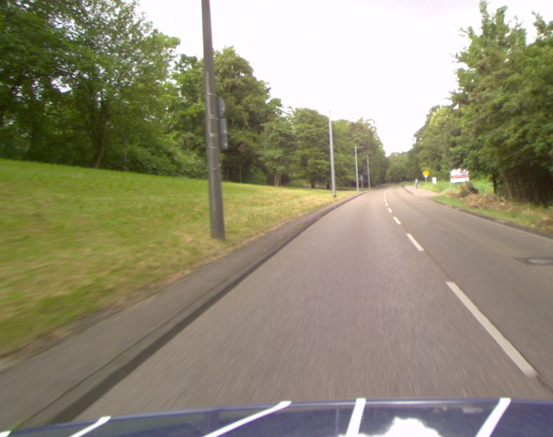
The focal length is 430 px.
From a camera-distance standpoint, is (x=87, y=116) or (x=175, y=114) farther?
(x=175, y=114)

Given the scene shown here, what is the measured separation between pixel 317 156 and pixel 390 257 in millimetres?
70752

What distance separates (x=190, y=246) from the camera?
10249 millimetres

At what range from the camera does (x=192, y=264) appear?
29.4 ft

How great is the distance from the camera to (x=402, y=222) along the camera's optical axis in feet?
53.3

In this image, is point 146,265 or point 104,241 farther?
point 104,241

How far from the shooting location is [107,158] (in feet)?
117

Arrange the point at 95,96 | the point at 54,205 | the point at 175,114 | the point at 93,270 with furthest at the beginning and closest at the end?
the point at 175,114, the point at 95,96, the point at 54,205, the point at 93,270

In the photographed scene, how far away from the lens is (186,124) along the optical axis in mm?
57386

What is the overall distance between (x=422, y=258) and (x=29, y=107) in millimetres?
26555

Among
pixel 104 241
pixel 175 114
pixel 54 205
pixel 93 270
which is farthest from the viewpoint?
pixel 175 114

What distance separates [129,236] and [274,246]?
3333mm

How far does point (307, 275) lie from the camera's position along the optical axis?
8.04 metres

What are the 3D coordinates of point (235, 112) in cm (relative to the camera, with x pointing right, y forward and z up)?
(-474, 5734, 1394)

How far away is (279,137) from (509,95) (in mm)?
36996

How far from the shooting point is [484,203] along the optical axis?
58.1ft

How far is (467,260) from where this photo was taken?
26.5ft

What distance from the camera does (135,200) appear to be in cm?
1544

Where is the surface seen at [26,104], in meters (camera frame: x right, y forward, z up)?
(-14.66, 29.11, 7.06)

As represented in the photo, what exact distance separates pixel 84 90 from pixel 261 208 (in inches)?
603

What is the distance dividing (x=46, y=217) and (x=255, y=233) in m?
5.37

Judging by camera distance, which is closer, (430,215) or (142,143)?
(430,215)

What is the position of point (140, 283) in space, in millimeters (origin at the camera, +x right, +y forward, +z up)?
(-1982, 7273, -980)
